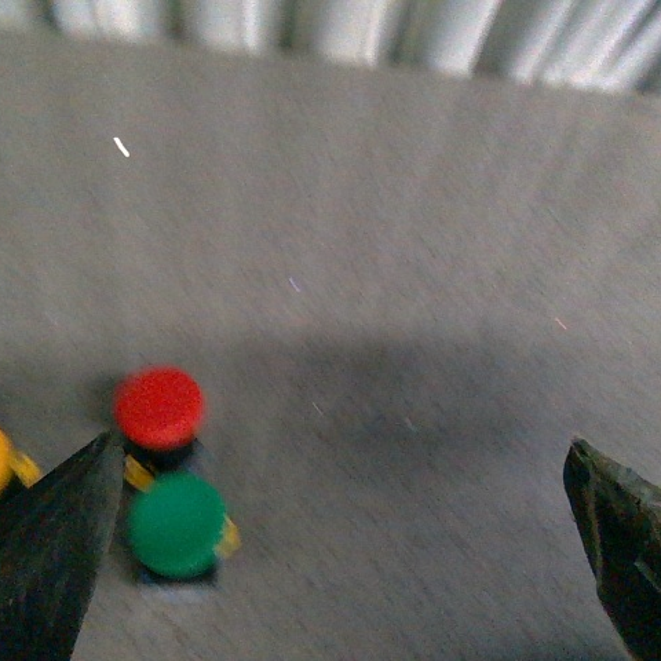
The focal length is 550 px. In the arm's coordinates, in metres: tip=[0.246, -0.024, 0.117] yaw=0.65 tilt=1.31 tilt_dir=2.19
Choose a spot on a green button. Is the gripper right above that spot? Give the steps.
Green button: pixel (178, 523)
Where the gripper would land: below the picture
Error right in the picture ≈ -0.038 m
Error up in the picture ≈ 0.046 m
Picture right, in the arm's axes = (cos(yaw), sin(yaw)) = (cos(0.65), sin(0.65)) = (0.796, 0.605)
Picture up, in the arm's axes = (-sin(yaw), cos(yaw)) = (-0.605, 0.796)
Move = error right · picture right + error up · picture up = -0.038 · (0.796, 0.605) + 0.046 · (-0.605, 0.796) = (-0.058, 0.014) m
Target = tip + move = (0.246, -0.024) + (-0.058, 0.014) = (0.188, -0.010) m
Length of the move = √((-0.058)² + 0.014²) = 0.060 m
Lined up (within 0.02 m)? 0.060 ≥ 0.02, so no
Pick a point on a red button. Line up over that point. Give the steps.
Red button: pixel (161, 406)
Where the gripper would land: below the picture
Error right in the picture ≈ -0.052 m
Error up in the picture ≈ 0.094 m
Picture right, in the arm's axes = (cos(yaw), sin(yaw)) = (cos(0.65), sin(0.65)) = (0.796, 0.605)
Picture up, in the arm's axes = (-sin(yaw), cos(yaw)) = (-0.605, 0.796)
Move = error right · picture right + error up · picture up = -0.052 · (0.796, 0.605) + 0.094 · (-0.605, 0.796) = (-0.098, 0.043) m
Target = tip + move = (0.246, -0.024) + (-0.098, 0.043) = (0.148, 0.019) m
Length of the move = √((-0.098)² + 0.043²) = 0.107 m
Lined up before moving (within 0.02 m)? 0.107 ≥ 0.02, so no
